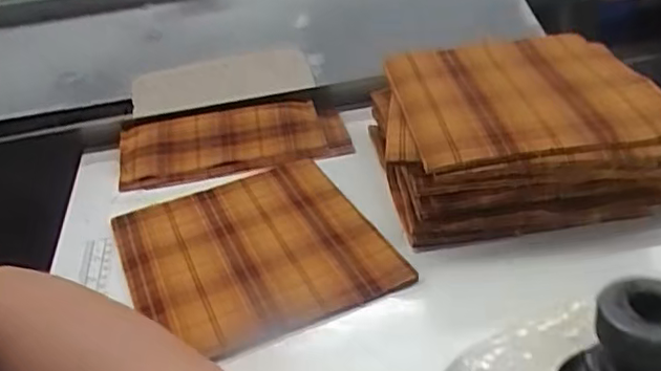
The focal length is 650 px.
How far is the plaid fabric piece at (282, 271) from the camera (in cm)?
47.1
